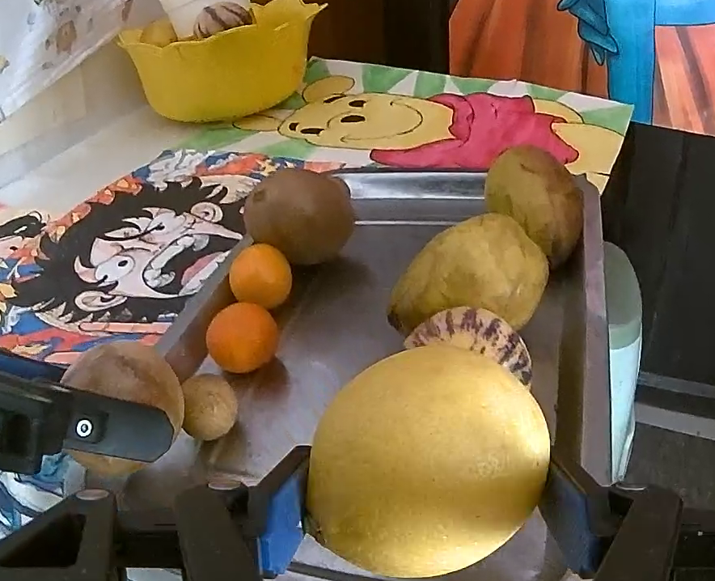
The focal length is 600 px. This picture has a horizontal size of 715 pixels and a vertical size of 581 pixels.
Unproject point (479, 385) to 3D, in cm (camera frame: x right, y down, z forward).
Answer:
(2.5, 2.0, 12.2)

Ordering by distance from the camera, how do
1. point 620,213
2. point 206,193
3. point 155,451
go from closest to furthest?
1. point 155,451
2. point 206,193
3. point 620,213

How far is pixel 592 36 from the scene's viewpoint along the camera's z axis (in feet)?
2.40

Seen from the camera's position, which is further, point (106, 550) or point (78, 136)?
point (78, 136)

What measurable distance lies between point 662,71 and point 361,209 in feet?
1.89

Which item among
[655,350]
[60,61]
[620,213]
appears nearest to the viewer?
[60,61]

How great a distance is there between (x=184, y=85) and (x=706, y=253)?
2.537 ft

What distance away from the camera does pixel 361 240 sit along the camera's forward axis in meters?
0.36

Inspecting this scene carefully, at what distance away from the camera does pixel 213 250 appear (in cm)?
37.8

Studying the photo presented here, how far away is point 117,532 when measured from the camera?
0.08 metres

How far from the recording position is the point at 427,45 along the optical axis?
847 millimetres

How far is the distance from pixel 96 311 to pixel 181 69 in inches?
10.87

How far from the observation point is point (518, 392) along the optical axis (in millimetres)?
124

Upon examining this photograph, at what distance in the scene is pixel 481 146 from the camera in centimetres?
48.9

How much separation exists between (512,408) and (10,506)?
0.712 feet

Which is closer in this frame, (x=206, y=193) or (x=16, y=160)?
(x=206, y=193)

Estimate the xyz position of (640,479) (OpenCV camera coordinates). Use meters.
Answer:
(0.470, 0.317, 0.899)

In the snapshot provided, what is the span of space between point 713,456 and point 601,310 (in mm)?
878

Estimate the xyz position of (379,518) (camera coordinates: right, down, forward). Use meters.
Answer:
(0.004, 0.045, 0.114)

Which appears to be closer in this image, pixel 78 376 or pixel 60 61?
pixel 78 376

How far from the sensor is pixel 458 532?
112 millimetres

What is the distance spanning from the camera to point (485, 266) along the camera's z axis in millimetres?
241

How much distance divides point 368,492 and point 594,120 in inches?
19.90
